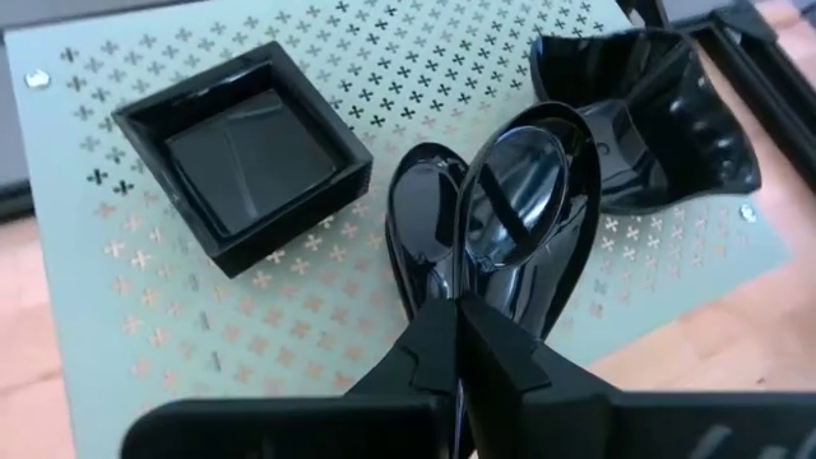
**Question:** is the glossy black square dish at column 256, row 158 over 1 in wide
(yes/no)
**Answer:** Yes

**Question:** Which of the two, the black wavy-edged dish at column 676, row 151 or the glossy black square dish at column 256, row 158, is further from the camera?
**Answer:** The black wavy-edged dish

